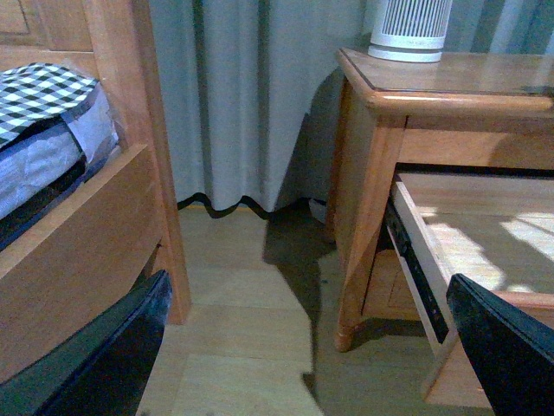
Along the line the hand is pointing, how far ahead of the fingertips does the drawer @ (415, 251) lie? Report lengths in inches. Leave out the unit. 8.6
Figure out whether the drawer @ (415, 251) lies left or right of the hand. right
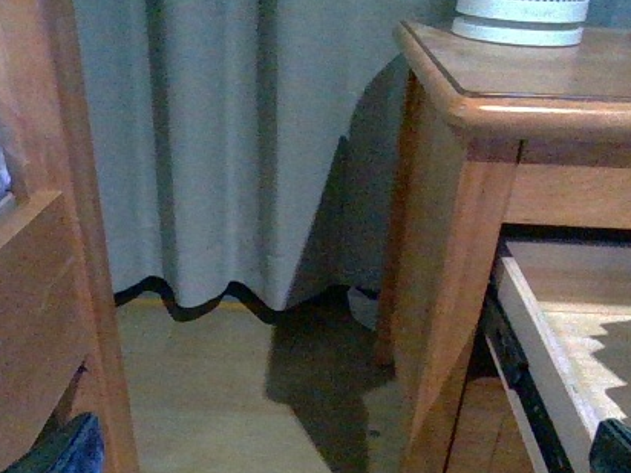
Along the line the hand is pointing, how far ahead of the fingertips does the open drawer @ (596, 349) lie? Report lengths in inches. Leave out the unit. 9.3
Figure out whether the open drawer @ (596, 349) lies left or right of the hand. right
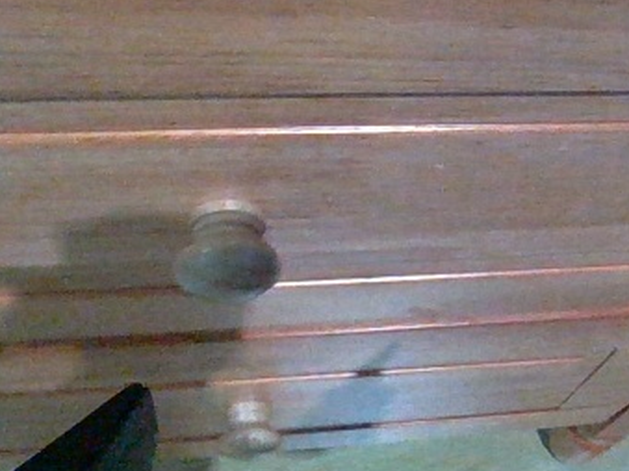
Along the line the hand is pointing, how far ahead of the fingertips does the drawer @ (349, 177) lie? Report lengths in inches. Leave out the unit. 2.7
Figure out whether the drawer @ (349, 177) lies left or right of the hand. left
